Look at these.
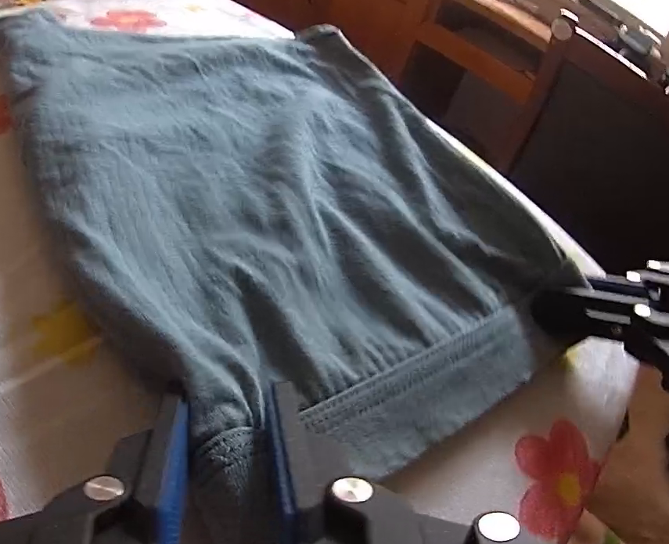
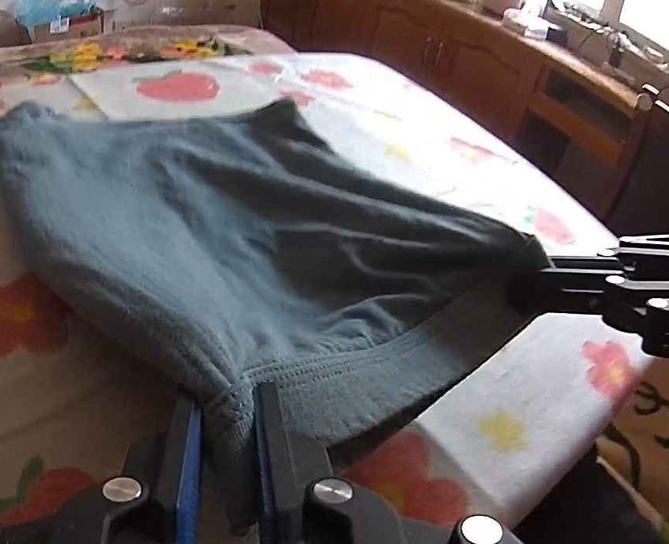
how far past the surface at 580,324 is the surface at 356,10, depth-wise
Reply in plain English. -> About 1.469 m further away.
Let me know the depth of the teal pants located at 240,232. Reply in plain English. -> 0.252 m or so.
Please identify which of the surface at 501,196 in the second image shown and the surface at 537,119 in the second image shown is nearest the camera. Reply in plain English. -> It looks like the surface at 501,196 in the second image shown is nearer.
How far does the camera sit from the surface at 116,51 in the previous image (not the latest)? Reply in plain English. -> It's 0.232 m away.
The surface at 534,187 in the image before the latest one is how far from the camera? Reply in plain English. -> It's about 0.878 m away.
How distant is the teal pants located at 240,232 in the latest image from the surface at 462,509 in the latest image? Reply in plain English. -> I get 0.173 m.
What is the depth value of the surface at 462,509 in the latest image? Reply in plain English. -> Around 0.178 m.
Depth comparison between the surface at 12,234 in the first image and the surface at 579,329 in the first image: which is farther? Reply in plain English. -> That's the surface at 579,329 in the first image.
